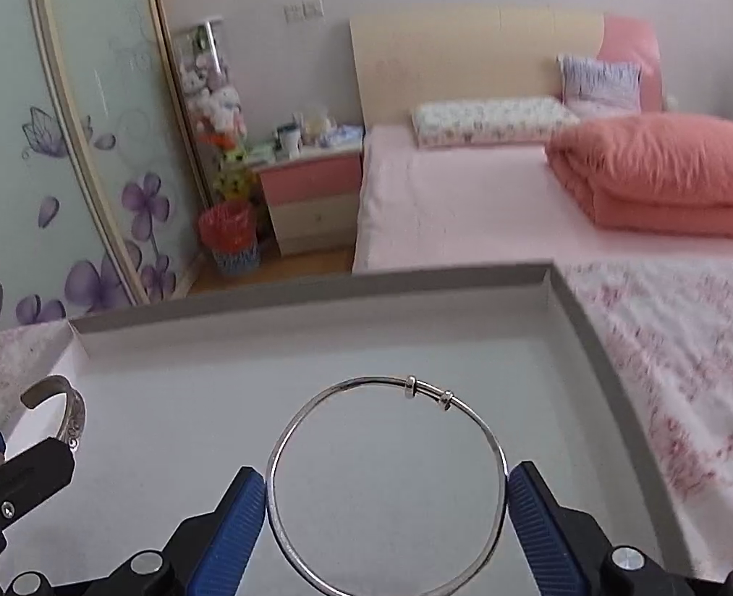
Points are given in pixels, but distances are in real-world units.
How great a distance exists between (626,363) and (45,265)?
144.0 centimetres

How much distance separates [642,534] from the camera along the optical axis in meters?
0.114

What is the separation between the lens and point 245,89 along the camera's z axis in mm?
1950

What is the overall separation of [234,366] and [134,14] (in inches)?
81.86

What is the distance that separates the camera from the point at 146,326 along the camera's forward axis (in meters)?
0.269

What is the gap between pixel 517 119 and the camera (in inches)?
60.36

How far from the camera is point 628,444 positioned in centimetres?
13.8

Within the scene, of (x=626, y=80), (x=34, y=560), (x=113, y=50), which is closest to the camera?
(x=34, y=560)

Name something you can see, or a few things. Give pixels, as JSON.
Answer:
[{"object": "thin wire bangle", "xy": [491, 437]}]

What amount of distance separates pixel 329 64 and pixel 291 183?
624 millimetres

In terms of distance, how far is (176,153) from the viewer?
193.6 cm

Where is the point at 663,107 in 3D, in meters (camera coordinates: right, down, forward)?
(1.458, -1.021, 1.738)

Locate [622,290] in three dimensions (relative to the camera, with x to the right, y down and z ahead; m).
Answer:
(0.164, -0.009, 0.254)

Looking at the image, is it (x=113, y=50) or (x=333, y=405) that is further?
(x=113, y=50)

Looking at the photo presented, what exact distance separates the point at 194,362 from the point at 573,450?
211 millimetres

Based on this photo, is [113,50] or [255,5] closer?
[113,50]

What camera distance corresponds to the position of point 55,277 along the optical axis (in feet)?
3.758

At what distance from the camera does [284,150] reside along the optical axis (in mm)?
1853
